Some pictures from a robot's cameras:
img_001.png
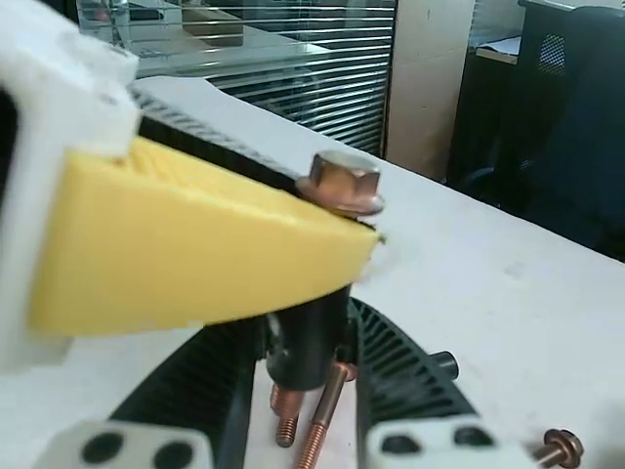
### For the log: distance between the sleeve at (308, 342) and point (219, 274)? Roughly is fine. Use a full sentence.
Taking depth into account, the sleeve at (308, 342) and point (219, 274) are 6 centimetres apart.

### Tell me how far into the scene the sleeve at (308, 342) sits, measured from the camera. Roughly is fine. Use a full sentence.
The depth of the sleeve at (308, 342) is 12 centimetres.

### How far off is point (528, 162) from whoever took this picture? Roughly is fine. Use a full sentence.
The camera's distance to point (528, 162) comes out to 53 centimetres.

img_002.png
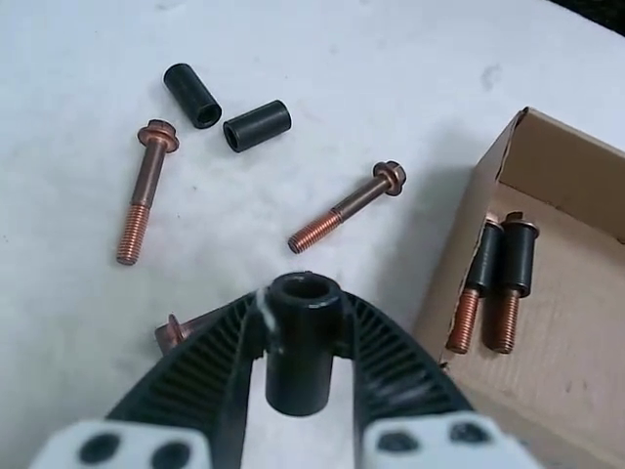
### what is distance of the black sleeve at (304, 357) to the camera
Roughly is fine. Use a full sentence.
The black sleeve at (304, 357) is at a depth of 12 centimetres.

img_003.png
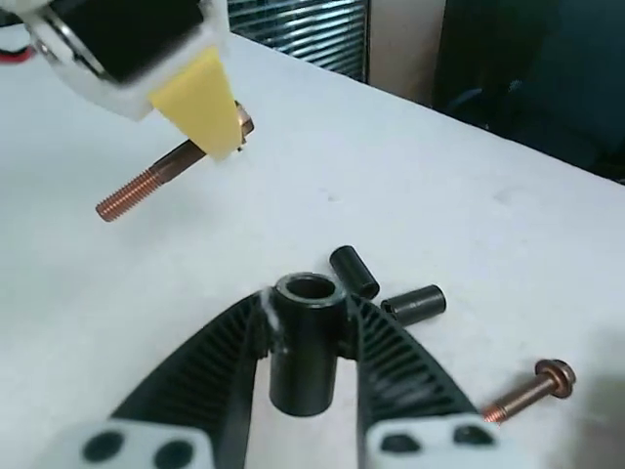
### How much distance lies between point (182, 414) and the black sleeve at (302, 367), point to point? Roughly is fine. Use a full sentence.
The actual distance between point (182, 414) and the black sleeve at (302, 367) is close to 4 centimetres.

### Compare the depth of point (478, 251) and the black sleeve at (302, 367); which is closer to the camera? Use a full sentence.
Point (478, 251) and the black sleeve at (302, 367) differ in depth, and the closer of them is the black sleeve at (302, 367).

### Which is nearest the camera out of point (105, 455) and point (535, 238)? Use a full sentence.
Comparing point (105, 455) with point (535, 238), the nearer to the camera is point (105, 455).

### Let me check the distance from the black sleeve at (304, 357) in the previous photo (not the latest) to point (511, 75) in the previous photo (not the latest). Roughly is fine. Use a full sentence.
The direct distance between the black sleeve at (304, 357) in the previous photo (not the latest) and point (511, 75) in the previous photo (not the latest) works out to 29 centimetres.

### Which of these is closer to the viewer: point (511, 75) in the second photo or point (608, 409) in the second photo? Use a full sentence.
Comparing how far point (511, 75) in the second photo and point (608, 409) in the second photo are from the camera, the nearer is point (608, 409) in the second photo.

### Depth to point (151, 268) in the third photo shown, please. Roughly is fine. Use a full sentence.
Point (151, 268) in the third photo shown sits 27 centimetres from the camera.

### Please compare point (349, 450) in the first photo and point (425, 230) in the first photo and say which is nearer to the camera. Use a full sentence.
Between point (349, 450) in the first photo and point (425, 230) in the first photo, the one more in the foreground is point (349, 450) in the first photo.

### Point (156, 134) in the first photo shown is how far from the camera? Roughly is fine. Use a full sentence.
The distance between the lens and point (156, 134) in the first photo shown is 9 centimetres.

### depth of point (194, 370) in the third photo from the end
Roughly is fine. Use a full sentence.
In camera coordinates, point (194, 370) in the third photo from the end has a depth of 10 centimetres.

